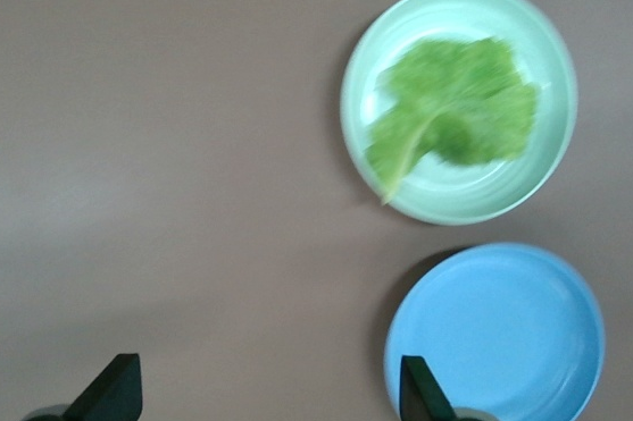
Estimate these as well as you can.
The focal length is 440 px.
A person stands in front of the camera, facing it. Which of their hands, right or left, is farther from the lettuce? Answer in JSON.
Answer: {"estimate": "right"}
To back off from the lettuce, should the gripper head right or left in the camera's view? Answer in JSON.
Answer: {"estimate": "left"}
